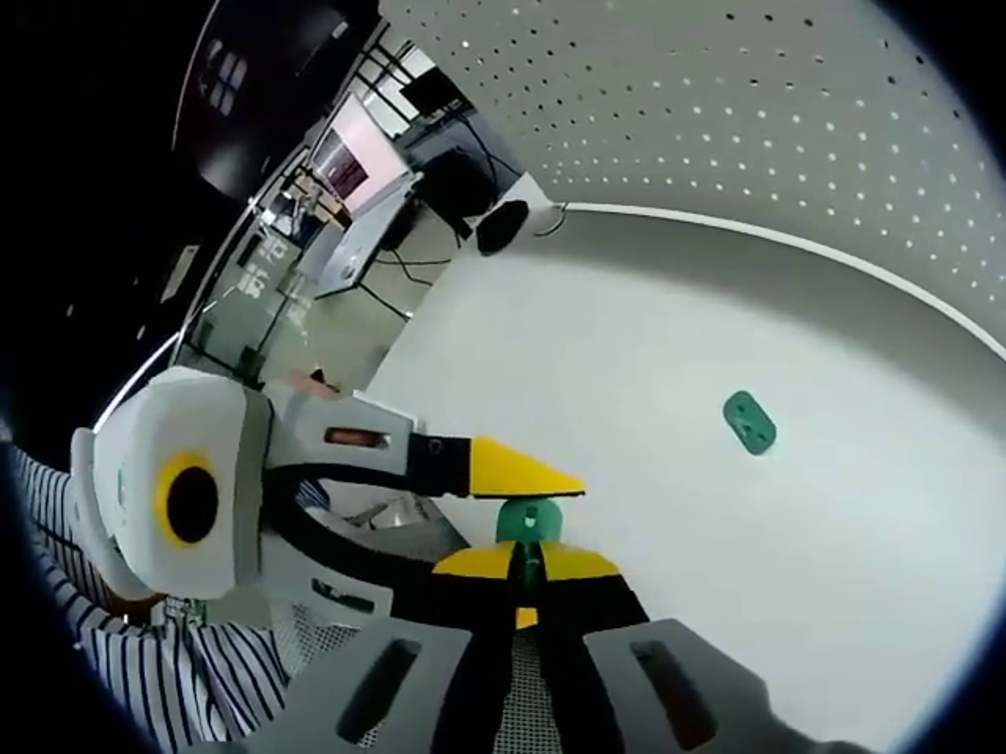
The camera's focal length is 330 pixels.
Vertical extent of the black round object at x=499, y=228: 22 millimetres
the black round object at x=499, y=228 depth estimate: 442 millimetres
